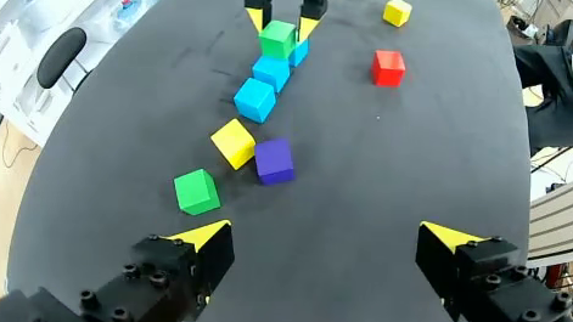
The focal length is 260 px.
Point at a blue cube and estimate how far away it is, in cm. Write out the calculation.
Position in the image: (254, 99)
Edge pixels: (238, 91), (272, 108)
Size in pixels = √((272 − 238)² + (108 − 91)²) = 38 px
Physical size ≈ 3.9 cm
Distance = focal length × physical size ÷ size in pixels = 260 × 3.9 ÷ 38 = 26.7 cm
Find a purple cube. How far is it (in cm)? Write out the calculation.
Position in the image: (273, 153)
Edge pixels: (270, 141), (277, 182)
Size in pixels = √((277 − 270)² + (182 − 141)²) = 42 px
Physical size ≈ 3.6 cm
Distance = focal length × physical size ÷ size in pixels = 260 × 3.6 ÷ 42 = 22.3 cm
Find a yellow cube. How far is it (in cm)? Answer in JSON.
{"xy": [235, 143], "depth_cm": 21.9}
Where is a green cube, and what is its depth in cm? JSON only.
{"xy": [195, 187], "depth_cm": 19.7}
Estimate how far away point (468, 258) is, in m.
0.06
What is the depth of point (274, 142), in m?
0.22
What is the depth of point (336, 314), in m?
0.18
